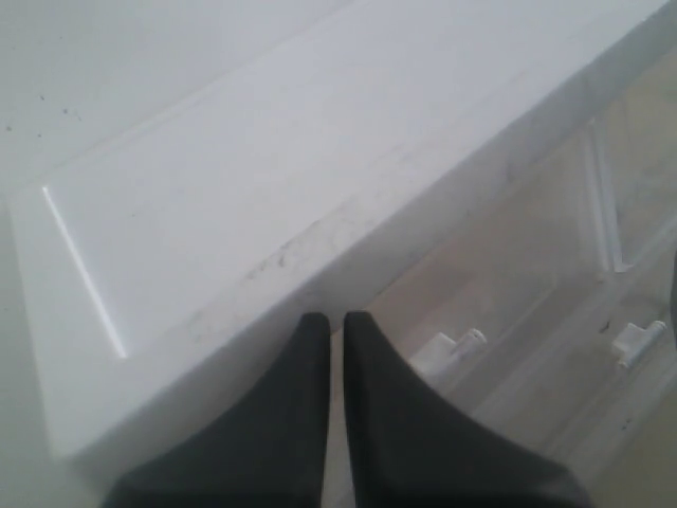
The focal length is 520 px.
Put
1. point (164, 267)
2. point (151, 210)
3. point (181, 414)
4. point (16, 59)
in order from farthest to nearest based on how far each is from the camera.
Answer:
point (16, 59) > point (151, 210) > point (164, 267) > point (181, 414)

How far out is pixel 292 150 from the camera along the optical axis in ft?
0.701

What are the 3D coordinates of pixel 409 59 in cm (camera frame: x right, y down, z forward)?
(3.5, -8.1, 24.8)

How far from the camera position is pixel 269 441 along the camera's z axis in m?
0.065

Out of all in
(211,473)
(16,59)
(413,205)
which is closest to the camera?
(211,473)

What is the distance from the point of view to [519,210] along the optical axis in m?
0.172

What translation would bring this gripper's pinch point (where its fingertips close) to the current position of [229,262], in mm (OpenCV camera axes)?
(-35, -22, 42)

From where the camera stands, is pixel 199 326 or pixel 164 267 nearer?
pixel 199 326

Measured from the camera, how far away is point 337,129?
0.214 meters

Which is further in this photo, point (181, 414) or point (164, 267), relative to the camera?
point (164, 267)

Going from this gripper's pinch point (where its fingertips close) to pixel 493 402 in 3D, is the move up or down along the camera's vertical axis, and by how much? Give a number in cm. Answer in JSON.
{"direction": "down", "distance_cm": 3.0}

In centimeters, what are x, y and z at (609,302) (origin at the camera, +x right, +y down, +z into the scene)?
(10.9, 2.9, 20.9)

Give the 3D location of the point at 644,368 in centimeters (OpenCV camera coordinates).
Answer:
(14.1, 6.3, 24.1)

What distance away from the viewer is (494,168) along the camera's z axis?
144mm

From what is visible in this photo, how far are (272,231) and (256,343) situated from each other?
59 mm

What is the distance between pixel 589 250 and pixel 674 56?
7.9cm

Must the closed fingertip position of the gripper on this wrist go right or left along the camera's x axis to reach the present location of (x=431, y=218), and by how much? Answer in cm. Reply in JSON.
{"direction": "right", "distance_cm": 2.3}

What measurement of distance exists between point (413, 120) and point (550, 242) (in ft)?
0.219

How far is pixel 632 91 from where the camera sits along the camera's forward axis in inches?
7.50

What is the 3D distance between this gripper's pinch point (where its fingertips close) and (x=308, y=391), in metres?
0.040

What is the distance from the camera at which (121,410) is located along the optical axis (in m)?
0.106

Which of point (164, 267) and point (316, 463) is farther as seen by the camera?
point (164, 267)

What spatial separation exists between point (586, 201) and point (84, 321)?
16.8 cm

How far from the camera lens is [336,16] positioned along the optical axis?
0.359 m

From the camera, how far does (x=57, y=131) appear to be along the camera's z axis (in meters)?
0.297

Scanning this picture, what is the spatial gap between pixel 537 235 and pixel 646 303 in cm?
8.4

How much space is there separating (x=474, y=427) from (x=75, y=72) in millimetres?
300
